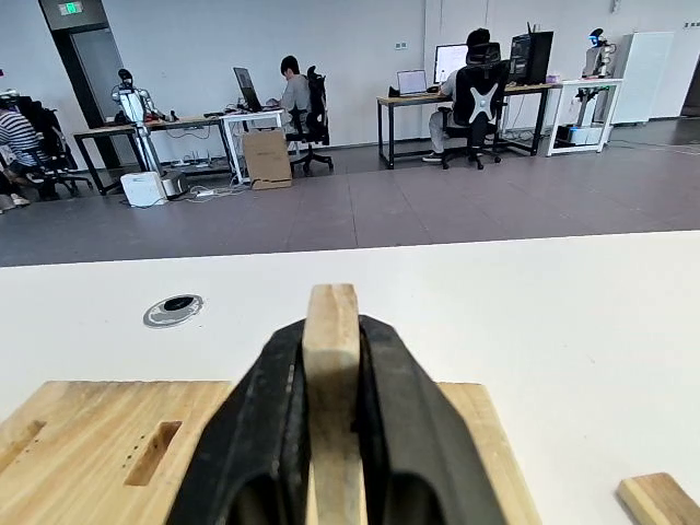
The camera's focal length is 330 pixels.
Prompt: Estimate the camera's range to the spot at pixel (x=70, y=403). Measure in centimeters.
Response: 18.9cm.

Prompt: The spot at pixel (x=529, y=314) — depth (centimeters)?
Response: 26.6cm.

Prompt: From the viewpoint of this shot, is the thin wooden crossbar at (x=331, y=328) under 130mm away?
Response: Yes.

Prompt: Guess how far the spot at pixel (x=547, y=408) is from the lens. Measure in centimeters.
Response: 19.7cm.

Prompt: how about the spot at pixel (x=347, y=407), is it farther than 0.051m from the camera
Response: Yes.

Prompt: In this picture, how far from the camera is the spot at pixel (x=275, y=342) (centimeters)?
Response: 7.6cm.

